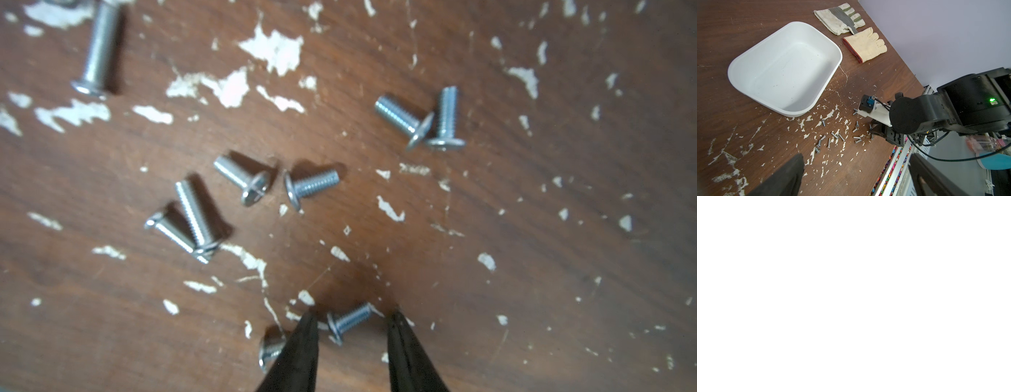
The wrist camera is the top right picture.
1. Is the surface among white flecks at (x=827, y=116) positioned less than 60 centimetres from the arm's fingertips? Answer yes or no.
yes
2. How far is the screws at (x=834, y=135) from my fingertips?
about 21.4 centimetres
